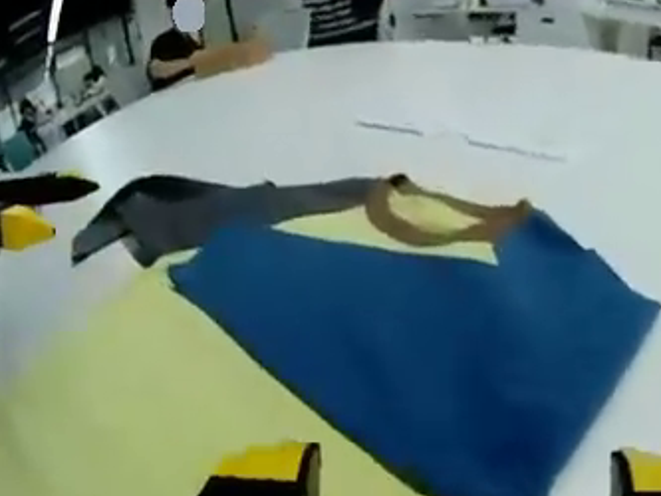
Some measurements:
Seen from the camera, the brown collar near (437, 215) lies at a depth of 29.4 cm.
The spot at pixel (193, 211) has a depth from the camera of 39.8 cm.
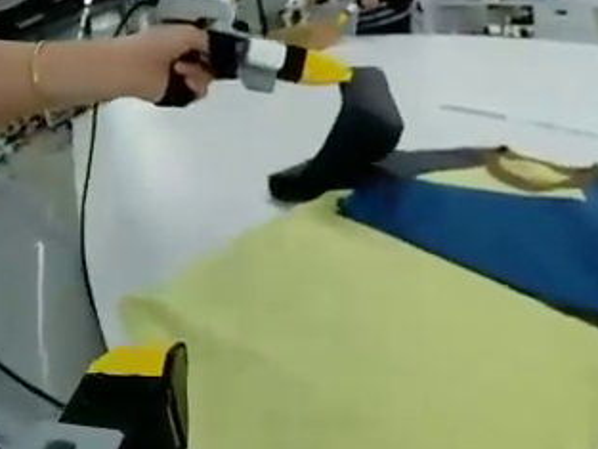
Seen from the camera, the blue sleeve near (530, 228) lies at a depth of 29.2 cm.
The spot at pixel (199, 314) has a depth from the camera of 33.5 cm.
